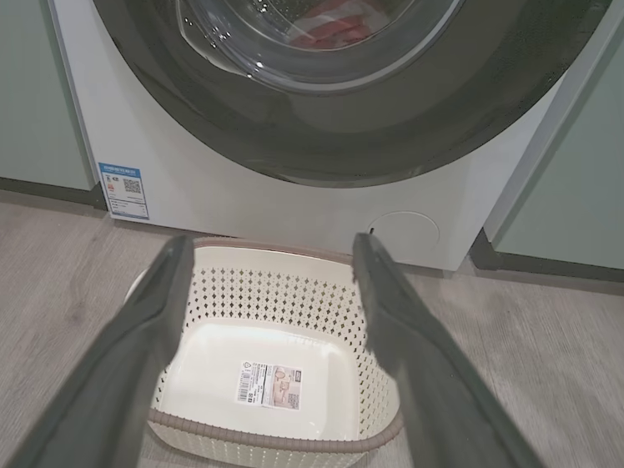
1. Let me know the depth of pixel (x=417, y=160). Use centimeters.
Approx. 45.9 centimeters
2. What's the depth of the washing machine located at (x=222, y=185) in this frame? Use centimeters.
Approx. 62.0 centimeters
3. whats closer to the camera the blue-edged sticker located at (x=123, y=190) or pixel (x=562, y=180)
Pixel (x=562, y=180)
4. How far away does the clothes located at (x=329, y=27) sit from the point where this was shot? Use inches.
Approx. 18.1 inches
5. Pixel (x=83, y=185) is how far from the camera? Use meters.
Approx. 0.654 meters
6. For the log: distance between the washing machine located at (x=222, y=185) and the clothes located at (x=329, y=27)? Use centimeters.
Approx. 28.1 centimeters
